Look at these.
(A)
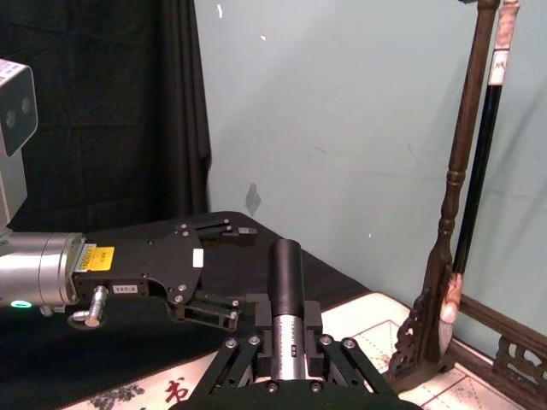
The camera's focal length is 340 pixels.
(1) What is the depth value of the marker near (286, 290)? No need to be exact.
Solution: Approx. 6 in
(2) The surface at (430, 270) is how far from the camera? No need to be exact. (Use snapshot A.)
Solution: Approx. 11 in
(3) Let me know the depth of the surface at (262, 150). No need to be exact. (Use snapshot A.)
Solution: Approx. 26 in
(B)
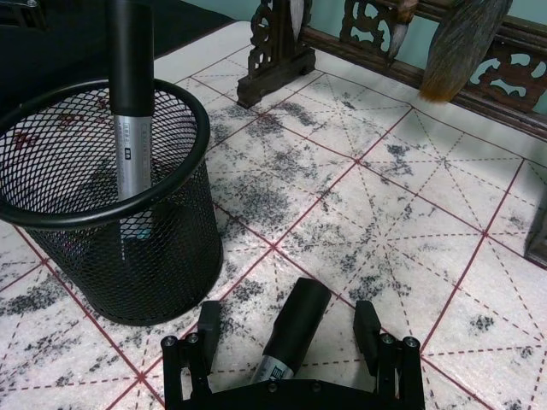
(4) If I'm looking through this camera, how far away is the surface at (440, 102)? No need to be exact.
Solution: Approx. 9 in
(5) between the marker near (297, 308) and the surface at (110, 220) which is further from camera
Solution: The marker near (297, 308)
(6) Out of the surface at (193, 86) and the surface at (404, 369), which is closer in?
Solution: The surface at (404, 369)
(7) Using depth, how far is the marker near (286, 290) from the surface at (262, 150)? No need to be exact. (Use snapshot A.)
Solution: Approx. 21 in
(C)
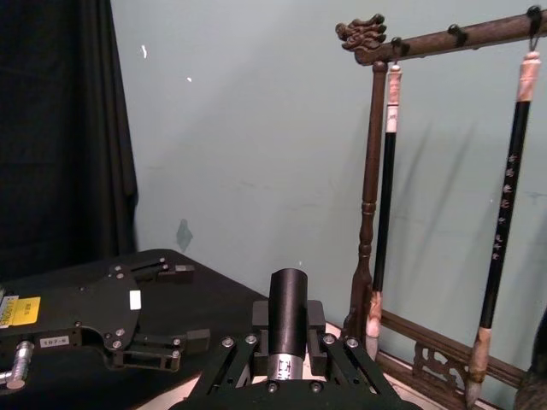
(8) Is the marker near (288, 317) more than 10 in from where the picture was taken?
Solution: No
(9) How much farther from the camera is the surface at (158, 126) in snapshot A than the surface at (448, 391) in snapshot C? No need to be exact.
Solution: 23 in
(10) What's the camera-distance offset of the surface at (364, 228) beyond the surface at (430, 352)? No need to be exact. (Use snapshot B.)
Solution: Approx. 2 in
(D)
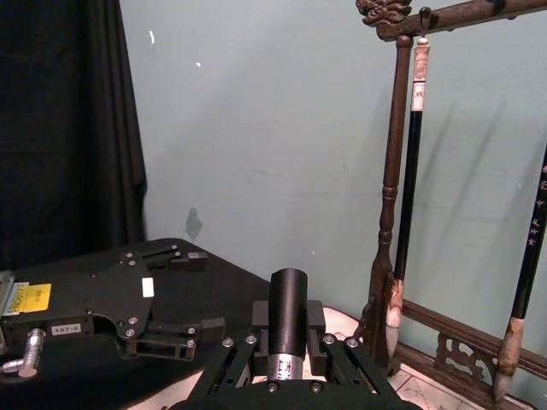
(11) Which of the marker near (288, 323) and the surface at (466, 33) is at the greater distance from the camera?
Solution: The surface at (466, 33)
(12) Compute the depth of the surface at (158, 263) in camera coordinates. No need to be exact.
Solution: Approx. 12 in
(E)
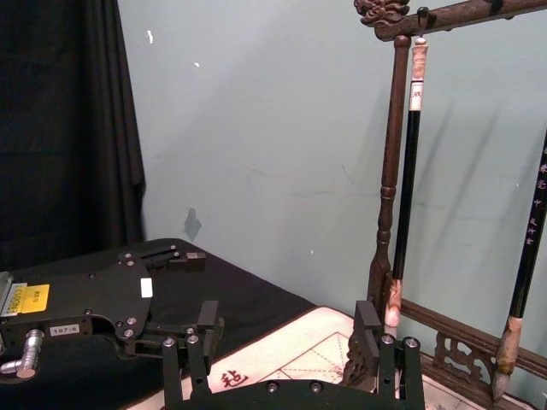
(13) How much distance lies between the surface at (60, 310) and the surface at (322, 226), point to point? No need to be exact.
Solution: Approx. 13 in
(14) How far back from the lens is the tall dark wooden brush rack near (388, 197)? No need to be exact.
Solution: Approx. 11 in
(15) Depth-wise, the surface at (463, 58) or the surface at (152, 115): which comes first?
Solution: The surface at (463, 58)
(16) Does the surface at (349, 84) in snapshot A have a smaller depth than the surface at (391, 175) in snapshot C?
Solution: No
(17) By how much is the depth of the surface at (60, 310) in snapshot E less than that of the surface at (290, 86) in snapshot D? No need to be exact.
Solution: 10 in
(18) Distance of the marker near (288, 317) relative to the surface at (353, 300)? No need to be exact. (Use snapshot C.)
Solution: Approx. 7 in
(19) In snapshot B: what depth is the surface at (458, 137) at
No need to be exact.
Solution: Approx. 11 in
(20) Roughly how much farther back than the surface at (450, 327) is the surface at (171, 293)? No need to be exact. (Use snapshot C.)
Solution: Approx. 8 in
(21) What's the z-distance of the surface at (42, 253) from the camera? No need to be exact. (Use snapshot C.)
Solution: Approx. 30 in
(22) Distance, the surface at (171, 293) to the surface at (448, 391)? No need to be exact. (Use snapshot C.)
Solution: Approx. 17 in
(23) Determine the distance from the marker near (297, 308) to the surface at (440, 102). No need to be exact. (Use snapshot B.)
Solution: Approx. 6 in
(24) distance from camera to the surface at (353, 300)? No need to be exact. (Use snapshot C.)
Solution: Approx. 12 in
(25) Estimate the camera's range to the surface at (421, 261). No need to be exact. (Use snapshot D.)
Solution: Approx. 15 in
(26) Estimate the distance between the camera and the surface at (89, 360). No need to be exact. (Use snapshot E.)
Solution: Approx. 15 in
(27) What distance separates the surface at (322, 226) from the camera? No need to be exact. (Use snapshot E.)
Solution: Approx. 19 in
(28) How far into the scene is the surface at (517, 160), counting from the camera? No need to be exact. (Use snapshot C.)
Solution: Approx. 8 in
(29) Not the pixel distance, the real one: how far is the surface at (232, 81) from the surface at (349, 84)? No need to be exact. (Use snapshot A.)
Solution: Approx. 13 in
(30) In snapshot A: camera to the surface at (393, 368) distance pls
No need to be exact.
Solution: Approx. 11 in
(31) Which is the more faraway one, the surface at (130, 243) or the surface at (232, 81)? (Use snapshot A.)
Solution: The surface at (232, 81)
